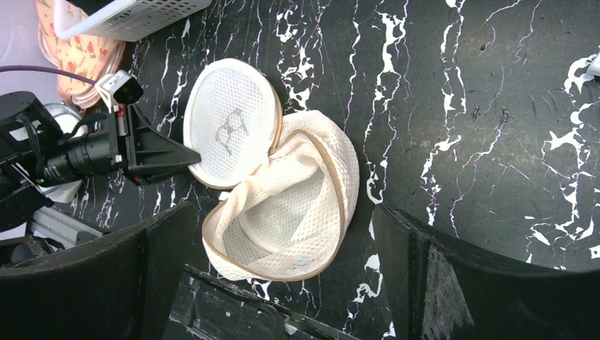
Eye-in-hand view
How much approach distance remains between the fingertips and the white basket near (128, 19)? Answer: 36.3 cm.
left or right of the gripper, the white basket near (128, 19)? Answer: Left.
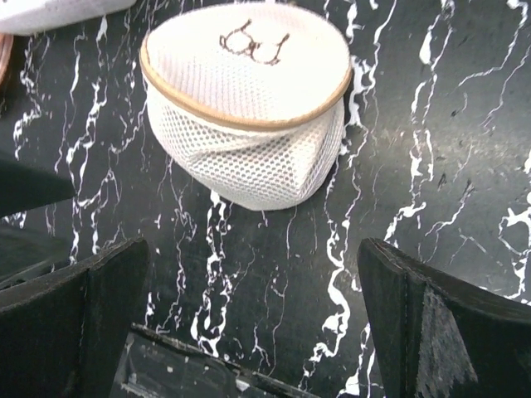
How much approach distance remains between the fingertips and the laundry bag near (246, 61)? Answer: 17.9 cm.
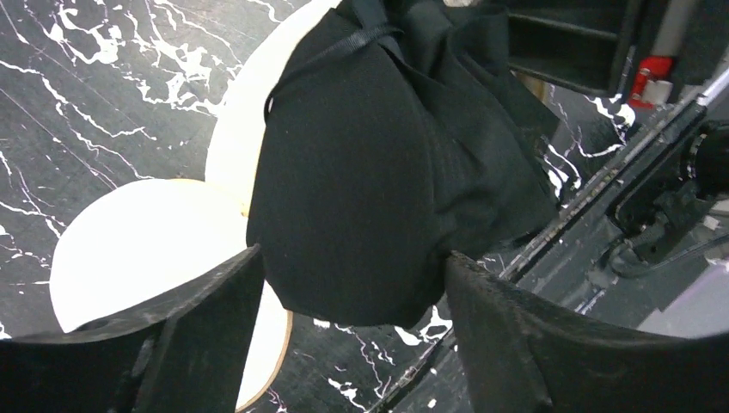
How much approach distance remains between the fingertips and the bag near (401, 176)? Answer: 1.4 cm.
